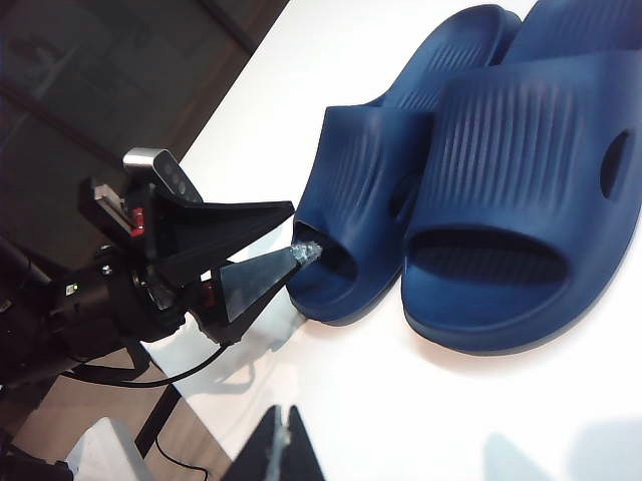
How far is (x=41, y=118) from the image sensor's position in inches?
80.26

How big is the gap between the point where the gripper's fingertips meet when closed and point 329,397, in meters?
0.213

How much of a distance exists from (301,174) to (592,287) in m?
0.310

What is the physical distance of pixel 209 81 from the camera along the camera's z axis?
8.635 ft

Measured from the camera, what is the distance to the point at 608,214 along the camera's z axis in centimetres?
21.3

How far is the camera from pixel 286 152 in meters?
0.516

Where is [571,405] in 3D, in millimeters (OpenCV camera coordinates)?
(111, 76, 208)

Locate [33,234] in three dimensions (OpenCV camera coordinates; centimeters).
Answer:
(-130.5, -1.8, 204.1)

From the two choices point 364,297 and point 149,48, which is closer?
point 364,297

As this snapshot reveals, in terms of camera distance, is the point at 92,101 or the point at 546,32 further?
the point at 92,101

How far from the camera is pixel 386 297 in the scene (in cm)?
31.1

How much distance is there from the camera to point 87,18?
2125 millimetres

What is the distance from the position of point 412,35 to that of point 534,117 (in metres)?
0.290

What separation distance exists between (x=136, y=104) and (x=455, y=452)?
8.153 feet

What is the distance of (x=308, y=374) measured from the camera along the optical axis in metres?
0.320

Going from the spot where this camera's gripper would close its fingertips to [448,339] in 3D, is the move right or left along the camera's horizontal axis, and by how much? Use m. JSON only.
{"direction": "right", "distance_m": 0.073}

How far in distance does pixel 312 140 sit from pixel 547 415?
1.171ft

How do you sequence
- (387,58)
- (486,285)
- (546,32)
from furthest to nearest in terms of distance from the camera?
1. (387,58)
2. (546,32)
3. (486,285)

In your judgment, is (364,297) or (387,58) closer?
(364,297)

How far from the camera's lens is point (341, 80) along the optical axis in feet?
1.708

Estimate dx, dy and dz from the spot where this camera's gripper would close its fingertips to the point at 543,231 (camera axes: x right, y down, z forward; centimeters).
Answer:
(10.8, -4.0, 11.5)

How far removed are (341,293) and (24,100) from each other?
221.4 centimetres

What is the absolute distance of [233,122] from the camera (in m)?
0.673

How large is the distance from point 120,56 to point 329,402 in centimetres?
242.6

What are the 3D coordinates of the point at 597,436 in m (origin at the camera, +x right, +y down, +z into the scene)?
(0.116, 0.085, 0.196)

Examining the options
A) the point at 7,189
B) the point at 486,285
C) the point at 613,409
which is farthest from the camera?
the point at 7,189

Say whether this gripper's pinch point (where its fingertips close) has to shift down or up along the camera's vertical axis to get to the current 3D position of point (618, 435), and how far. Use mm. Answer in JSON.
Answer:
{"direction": "down", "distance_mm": 45}
